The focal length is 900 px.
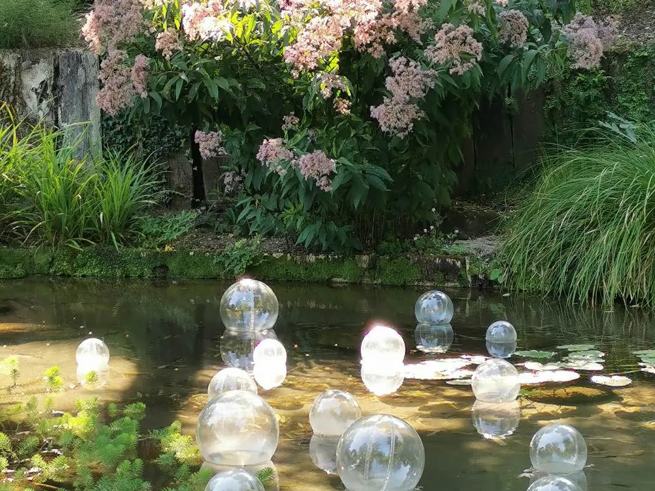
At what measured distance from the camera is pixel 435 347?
213 inches

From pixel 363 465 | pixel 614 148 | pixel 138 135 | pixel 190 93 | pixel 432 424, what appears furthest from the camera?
pixel 138 135

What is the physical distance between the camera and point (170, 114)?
702cm

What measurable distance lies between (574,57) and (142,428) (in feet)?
13.6

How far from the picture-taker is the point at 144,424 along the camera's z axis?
3967 millimetres

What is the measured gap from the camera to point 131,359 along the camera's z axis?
519 cm

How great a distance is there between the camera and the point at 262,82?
273 inches

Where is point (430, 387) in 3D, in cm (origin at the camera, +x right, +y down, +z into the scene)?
(52, 72, 454)

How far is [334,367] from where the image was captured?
196 inches

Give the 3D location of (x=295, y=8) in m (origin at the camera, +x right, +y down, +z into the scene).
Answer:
(-0.22, -1.66, 6.28)

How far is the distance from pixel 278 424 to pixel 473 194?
661cm

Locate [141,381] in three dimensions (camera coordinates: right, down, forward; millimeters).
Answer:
(-973, 713, 4704)

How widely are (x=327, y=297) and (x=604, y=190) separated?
2312mm

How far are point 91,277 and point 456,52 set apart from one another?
397 cm

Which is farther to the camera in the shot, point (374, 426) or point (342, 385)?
point (342, 385)

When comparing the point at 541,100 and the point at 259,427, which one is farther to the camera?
the point at 541,100

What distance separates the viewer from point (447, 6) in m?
3.61

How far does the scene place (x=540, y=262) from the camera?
7086 mm

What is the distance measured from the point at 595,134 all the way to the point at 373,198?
12.3 feet

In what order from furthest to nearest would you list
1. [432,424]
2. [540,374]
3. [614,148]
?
[614,148] > [540,374] > [432,424]

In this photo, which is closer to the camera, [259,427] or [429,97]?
[259,427]

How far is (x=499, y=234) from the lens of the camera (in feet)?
28.0

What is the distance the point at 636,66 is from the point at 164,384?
7.06 metres
